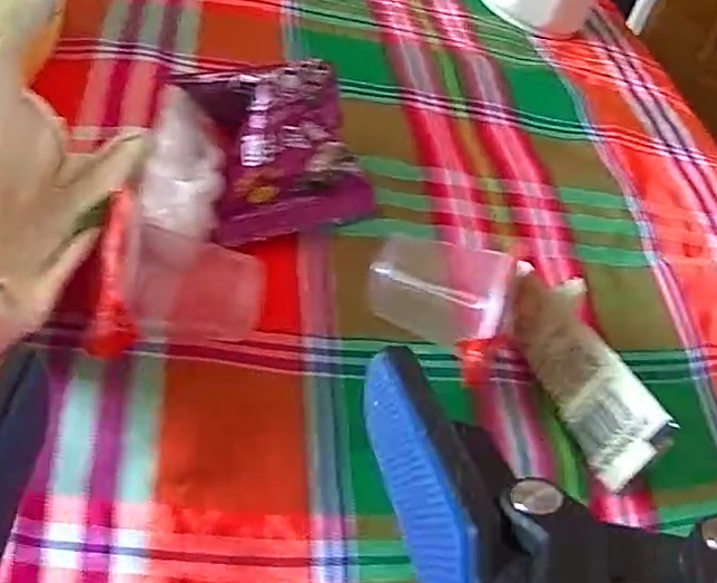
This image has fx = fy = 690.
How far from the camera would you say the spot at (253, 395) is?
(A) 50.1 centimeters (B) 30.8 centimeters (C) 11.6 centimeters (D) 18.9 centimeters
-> D
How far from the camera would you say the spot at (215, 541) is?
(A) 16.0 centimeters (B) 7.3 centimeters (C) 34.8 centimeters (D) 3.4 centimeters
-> A
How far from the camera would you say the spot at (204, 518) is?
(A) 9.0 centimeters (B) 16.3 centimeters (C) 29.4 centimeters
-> B
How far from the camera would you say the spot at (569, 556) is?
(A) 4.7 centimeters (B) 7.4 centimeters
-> B
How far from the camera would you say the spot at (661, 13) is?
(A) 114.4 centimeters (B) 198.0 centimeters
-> A
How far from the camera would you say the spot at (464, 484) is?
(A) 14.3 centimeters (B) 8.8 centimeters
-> B
